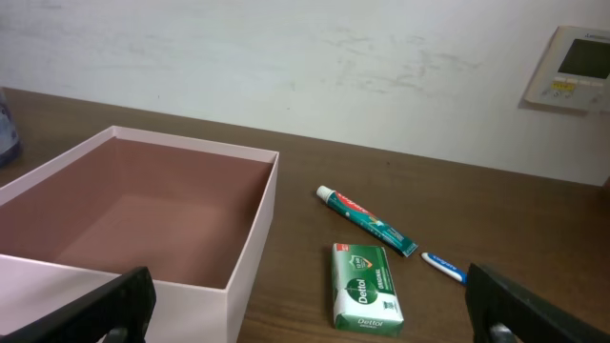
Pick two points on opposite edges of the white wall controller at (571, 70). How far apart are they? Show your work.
Actual span: about 12.8 cm
Endpoints: (567, 107), (577, 28)
Span in pixels = sqrt((577 - 567)^2 + (107 - 28)^2) = 80 px
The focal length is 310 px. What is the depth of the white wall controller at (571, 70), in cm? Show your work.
Depth = focal length * actual span / span in pixels = 310 * 12.8 / 80 = 49.6 cm
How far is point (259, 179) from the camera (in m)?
0.358
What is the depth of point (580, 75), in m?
0.505
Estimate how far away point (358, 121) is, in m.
0.605
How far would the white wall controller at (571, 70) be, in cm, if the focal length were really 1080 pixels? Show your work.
Depth = focal length * actual span / span in pixels = 1080 * 12.8 / 80 = 172.8 cm
